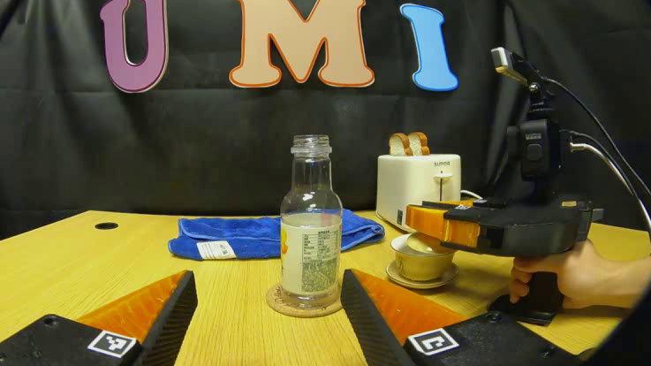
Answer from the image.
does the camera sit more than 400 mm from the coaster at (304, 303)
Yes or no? no
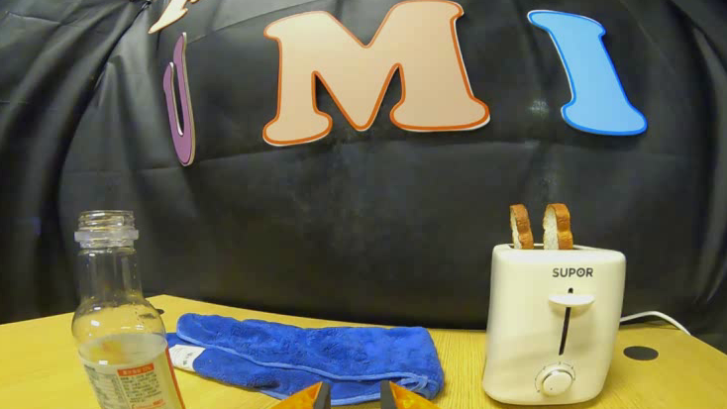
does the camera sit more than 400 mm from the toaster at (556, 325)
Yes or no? no
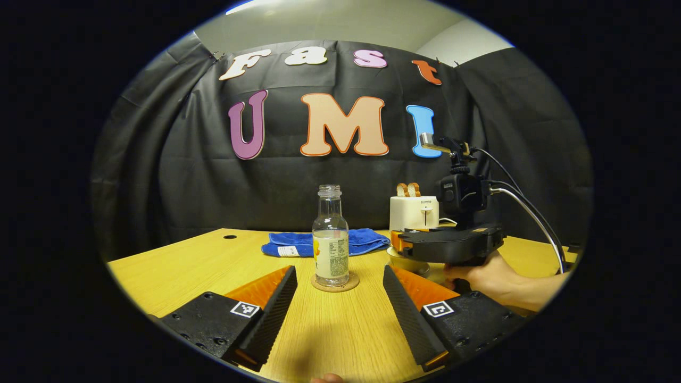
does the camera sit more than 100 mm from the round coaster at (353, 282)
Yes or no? yes
